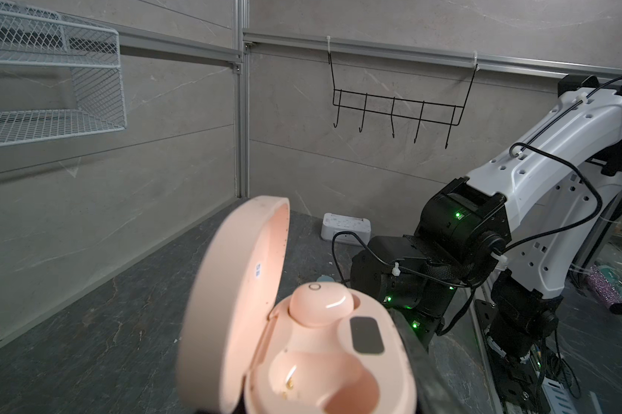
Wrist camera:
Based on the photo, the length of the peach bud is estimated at 2.1 cm.
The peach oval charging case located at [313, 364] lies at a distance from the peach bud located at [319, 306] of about 1.6 cm.
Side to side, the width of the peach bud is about 1.4 cm.
